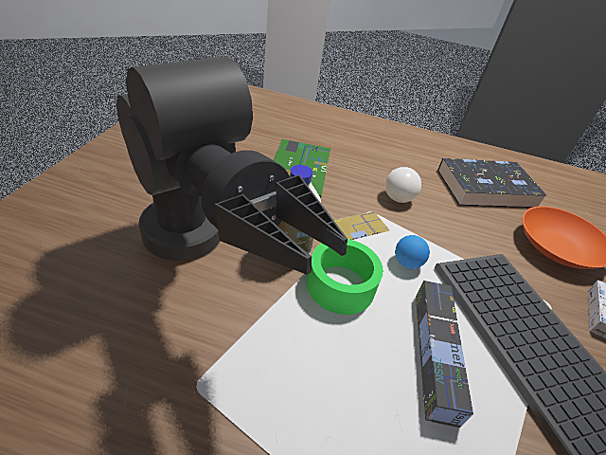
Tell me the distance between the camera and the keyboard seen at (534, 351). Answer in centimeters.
51.5 centimetres
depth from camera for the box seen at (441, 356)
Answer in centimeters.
46.6 centimetres
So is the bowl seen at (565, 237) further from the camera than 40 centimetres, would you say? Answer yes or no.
yes
